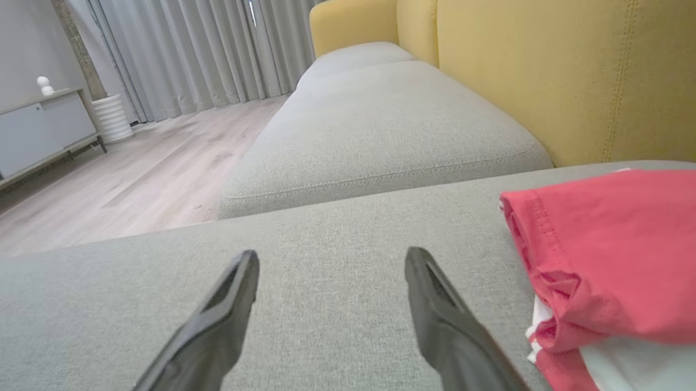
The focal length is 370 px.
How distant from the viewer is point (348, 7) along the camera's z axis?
254.5 centimetres

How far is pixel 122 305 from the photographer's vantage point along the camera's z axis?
0.284 metres

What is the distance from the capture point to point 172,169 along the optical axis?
1.990 m

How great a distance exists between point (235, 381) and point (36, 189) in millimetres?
2741

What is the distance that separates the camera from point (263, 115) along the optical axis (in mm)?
2859

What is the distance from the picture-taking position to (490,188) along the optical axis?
38.4 centimetres

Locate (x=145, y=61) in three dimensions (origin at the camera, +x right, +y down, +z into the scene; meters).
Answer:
(-1.918, -1.277, 3.486)

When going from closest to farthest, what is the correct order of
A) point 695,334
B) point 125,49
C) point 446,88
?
point 695,334 → point 446,88 → point 125,49

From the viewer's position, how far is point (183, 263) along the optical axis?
335mm

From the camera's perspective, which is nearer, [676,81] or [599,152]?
[676,81]

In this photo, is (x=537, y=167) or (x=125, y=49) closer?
(x=537, y=167)

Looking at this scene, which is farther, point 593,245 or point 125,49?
point 125,49

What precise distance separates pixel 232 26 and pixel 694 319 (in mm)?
3773

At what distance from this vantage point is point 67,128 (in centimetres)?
239.9

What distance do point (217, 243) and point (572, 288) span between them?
308 millimetres

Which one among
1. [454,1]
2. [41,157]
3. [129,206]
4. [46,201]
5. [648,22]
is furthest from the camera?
[41,157]

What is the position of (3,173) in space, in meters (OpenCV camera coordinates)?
(-1.887, -0.126, 1.877)

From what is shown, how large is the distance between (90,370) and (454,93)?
83.2 cm

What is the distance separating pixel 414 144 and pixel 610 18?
283 mm

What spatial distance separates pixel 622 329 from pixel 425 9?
1.649 meters

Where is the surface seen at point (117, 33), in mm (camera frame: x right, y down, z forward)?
(-2126, -1499, 3379)

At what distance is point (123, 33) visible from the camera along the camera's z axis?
3381 mm

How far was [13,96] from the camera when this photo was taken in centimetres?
235.8
